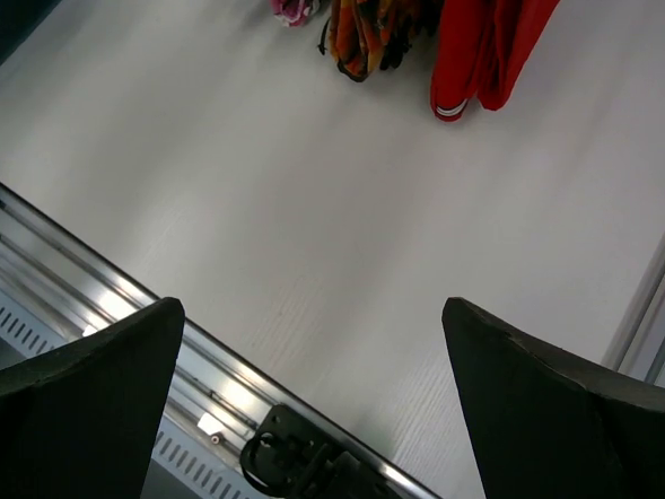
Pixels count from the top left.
depth from camera for pixel (93, 80)
[centimetres] 53.1
Can you tell me whether pixel (158, 297) or pixel (360, 471) is closer to the camera? pixel (360, 471)
How far is pixel (285, 386) from me, looking through this camera (centimetres)? 44.8
How far off is pixel (295, 471) from whoever took this picture (centimetres)? 42.3
Checking: how far is pixel (1, 145) from my camera right now (centimetres)? 52.2
distance from camera to pixel (622, 114) (centimetres)? 48.1
